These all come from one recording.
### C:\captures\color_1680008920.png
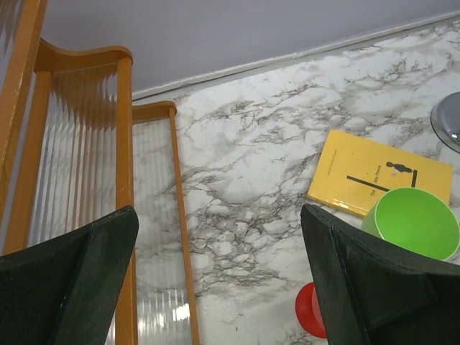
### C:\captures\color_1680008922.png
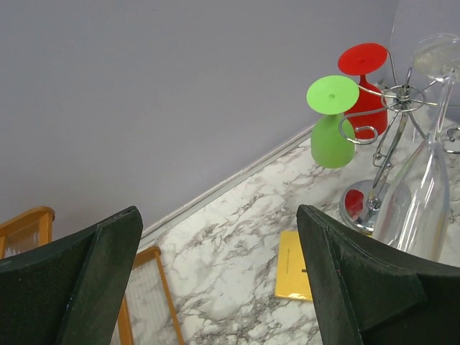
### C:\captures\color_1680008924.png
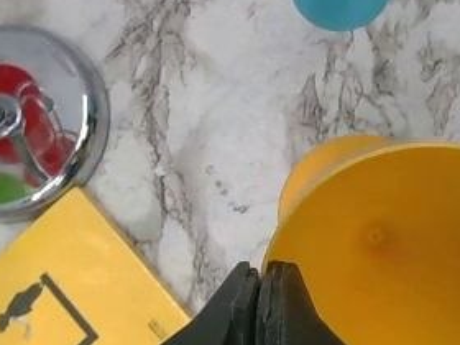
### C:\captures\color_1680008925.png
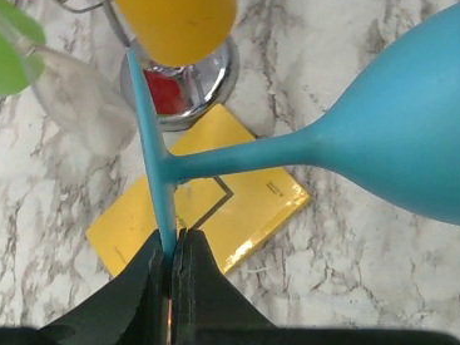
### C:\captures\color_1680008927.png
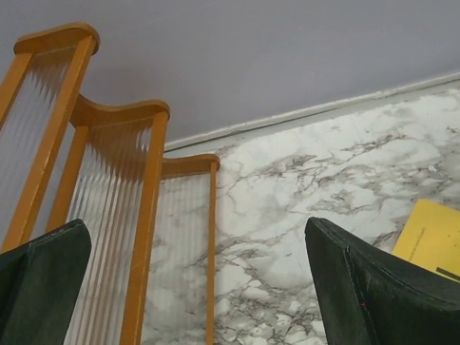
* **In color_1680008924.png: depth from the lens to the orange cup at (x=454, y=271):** 184 millimetres
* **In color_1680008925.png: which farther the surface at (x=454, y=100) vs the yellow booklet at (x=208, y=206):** the yellow booklet at (x=208, y=206)
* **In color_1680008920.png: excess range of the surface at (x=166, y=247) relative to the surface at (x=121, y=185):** 124 millimetres
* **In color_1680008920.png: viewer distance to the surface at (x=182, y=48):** 565 millimetres
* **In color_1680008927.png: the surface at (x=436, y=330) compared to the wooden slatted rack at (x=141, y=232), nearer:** the surface at (x=436, y=330)
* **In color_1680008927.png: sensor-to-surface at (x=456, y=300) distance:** 67 millimetres
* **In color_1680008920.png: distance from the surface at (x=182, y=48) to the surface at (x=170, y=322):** 496 millimetres
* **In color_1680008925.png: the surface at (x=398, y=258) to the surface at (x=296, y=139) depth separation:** 307 millimetres
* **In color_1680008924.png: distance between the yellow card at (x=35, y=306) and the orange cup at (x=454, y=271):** 344 millimetres
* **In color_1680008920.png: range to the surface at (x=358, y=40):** 656 millimetres
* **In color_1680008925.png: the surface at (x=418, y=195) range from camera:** 152 millimetres
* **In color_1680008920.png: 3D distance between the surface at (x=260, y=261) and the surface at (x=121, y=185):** 239 millimetres
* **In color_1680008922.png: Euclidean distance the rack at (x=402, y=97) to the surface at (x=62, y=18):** 511 millimetres
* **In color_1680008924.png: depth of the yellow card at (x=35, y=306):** 457 millimetres
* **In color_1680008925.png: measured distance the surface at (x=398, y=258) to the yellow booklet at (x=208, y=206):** 191 millimetres
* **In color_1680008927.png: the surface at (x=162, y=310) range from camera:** 522 millimetres
